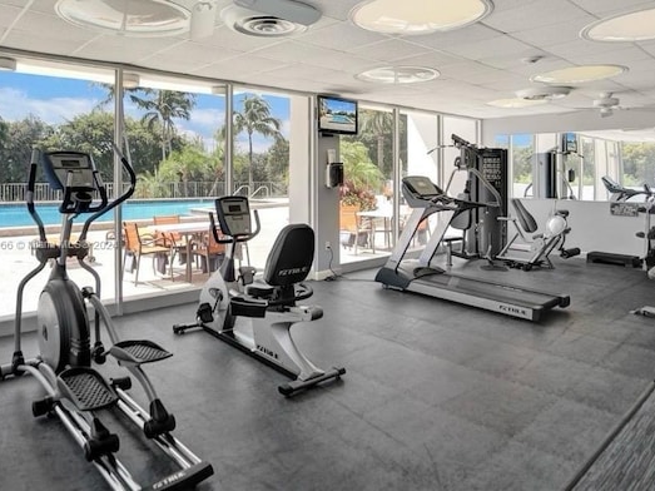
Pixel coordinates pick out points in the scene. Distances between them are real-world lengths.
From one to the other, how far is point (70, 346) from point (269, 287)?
1.33 metres

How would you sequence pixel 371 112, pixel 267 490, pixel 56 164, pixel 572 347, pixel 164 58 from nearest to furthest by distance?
pixel 267 490 < pixel 56 164 < pixel 572 347 < pixel 164 58 < pixel 371 112

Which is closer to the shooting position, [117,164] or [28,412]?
[28,412]

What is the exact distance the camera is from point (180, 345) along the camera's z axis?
4451 mm

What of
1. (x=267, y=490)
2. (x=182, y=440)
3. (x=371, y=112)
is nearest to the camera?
(x=267, y=490)

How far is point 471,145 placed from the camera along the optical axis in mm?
7304

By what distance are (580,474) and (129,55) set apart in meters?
4.87

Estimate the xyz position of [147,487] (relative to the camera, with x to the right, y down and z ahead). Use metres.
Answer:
(-0.78, 1.05, 2.29)

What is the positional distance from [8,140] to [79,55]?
1.03 m

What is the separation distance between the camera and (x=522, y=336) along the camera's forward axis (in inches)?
178

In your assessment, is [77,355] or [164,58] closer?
[77,355]

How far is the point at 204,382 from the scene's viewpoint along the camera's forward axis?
362 centimetres

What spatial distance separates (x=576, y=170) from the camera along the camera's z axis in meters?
8.83

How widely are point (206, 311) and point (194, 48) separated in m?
2.33

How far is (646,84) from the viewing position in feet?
20.4

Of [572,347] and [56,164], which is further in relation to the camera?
[572,347]

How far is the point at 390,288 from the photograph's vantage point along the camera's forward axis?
6.49 metres

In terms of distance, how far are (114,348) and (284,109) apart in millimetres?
5182

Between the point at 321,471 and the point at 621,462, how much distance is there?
1479mm

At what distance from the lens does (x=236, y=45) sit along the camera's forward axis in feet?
14.8

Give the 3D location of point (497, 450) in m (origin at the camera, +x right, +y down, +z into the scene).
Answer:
(0.88, 1.06, 2.63)

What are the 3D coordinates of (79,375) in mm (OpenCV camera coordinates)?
(-1366, 716, 2930)

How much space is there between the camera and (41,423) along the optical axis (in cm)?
302
